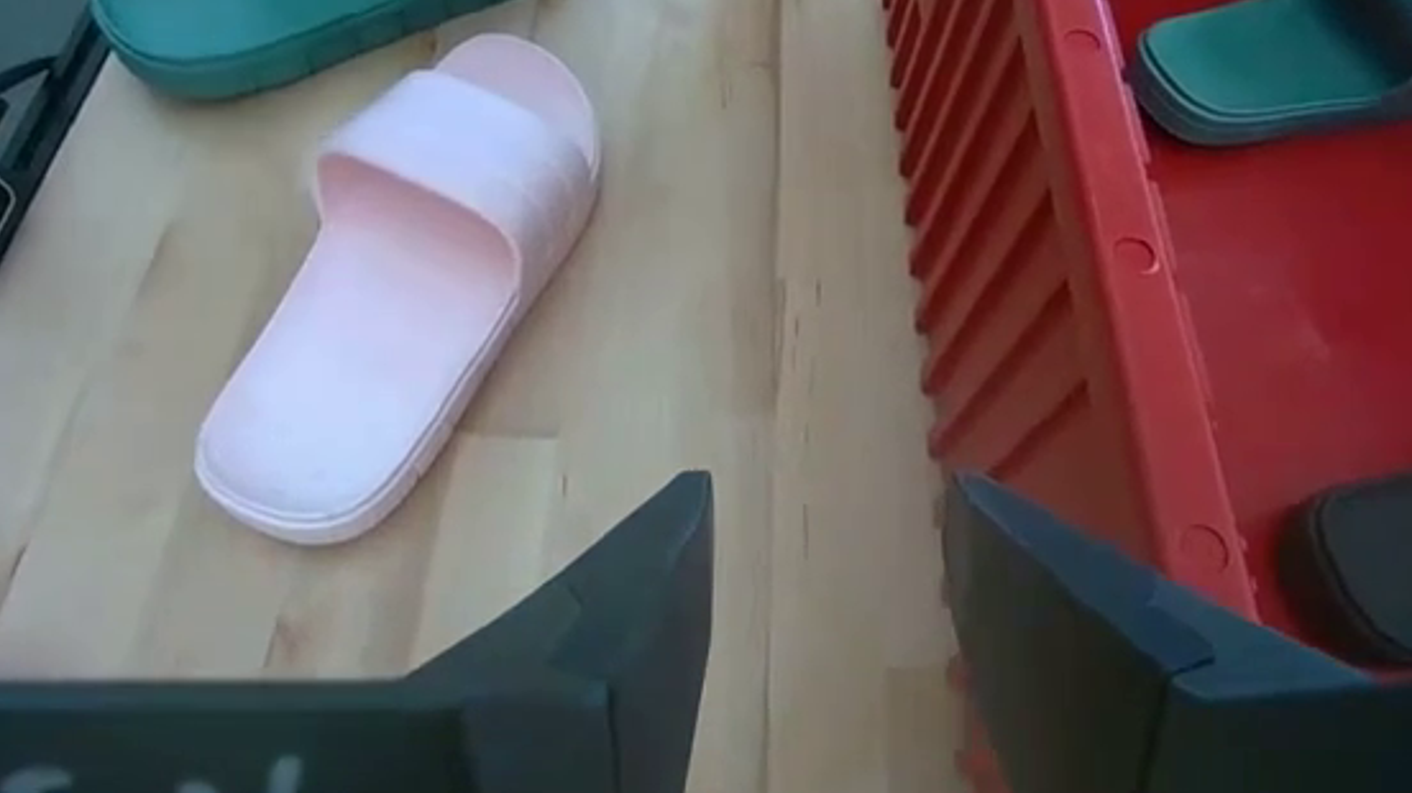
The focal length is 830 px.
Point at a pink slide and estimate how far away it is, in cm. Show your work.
Position in the image: (456, 170)
Edges: (317, 236), (497, 353)
Size in the image = √((497 − 317)² + (353 − 236)²) = 215 px
True size ≈ 9.0 cm
Distance = focal length × true size ÷ size in the image = 830 × 9.0 ÷ 215 = 34.7 cm
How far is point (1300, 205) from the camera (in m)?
0.452
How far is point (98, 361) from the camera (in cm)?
33.7
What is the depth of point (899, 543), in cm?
34.8
